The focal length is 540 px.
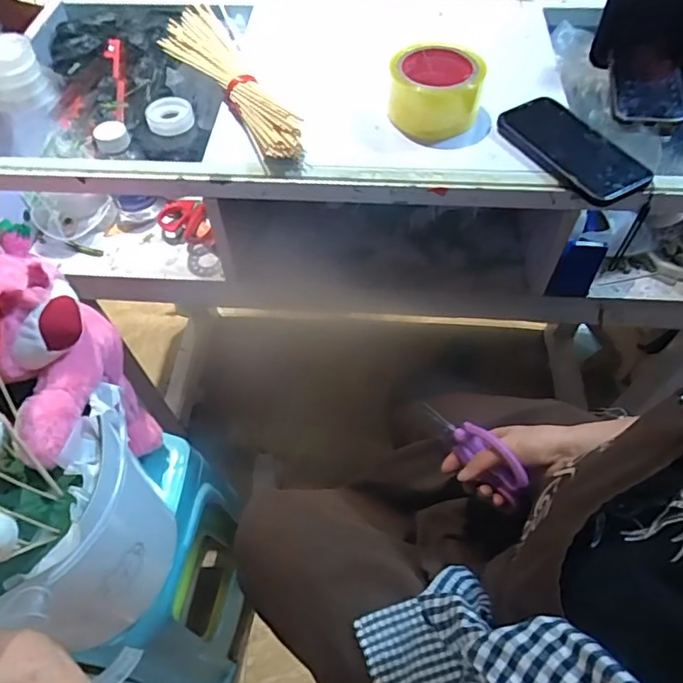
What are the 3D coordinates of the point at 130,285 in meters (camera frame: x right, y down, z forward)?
(-0.279, -0.073, 0.717)

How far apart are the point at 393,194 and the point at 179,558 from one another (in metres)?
0.536

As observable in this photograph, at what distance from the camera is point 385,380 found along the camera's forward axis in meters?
1.375

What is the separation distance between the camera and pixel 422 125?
1.924 ft

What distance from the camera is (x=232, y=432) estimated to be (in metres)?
1.228

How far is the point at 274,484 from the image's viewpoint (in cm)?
121.4

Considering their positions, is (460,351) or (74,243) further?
(460,351)

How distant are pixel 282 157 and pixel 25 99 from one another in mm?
322

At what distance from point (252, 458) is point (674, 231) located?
905 millimetres

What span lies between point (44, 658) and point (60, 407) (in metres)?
0.201

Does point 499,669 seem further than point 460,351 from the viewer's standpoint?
No

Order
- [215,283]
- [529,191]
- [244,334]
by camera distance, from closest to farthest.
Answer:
[529,191] → [215,283] → [244,334]

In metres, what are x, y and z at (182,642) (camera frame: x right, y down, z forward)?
(-0.228, 0.430, 0.778)

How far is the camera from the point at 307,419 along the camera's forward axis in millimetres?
1301

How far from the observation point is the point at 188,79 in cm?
68.4

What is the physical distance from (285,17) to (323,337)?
2.329ft

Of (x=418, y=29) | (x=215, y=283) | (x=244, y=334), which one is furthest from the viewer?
(x=244, y=334)

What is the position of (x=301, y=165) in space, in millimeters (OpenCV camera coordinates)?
(-41, -182, 561)

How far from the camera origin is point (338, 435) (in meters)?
1.305

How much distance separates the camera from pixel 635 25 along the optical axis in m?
0.615

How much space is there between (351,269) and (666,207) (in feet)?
1.174

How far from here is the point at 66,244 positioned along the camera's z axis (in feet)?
2.384
